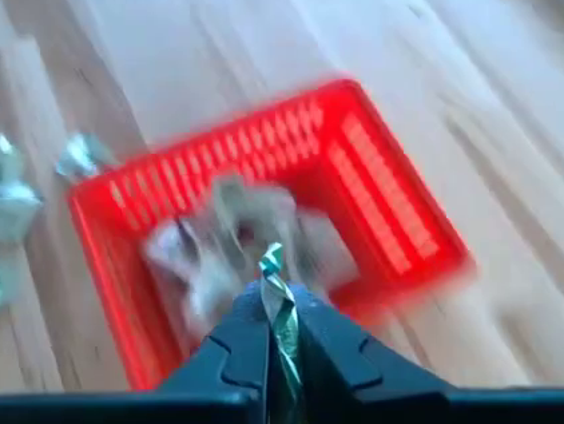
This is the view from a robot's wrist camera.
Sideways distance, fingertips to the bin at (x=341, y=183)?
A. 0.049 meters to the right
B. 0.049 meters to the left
A.
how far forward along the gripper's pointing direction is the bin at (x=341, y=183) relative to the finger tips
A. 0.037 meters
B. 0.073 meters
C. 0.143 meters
C.
